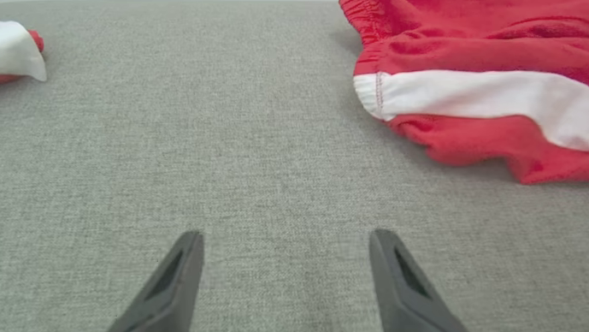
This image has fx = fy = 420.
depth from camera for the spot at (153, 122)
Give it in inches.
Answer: The depth is 8.0in.
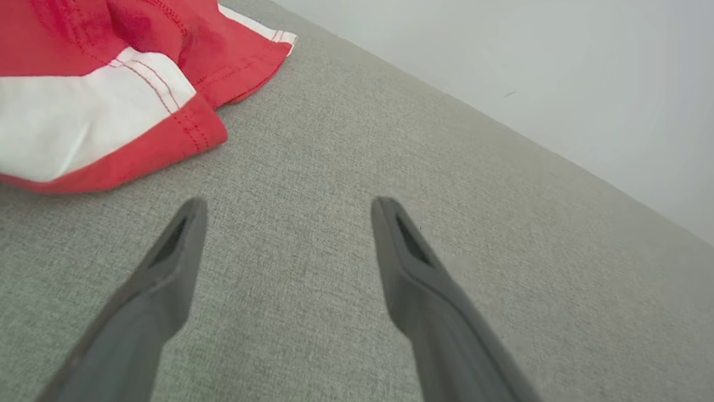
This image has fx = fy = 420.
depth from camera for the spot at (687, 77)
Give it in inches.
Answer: The depth is 24.9in.
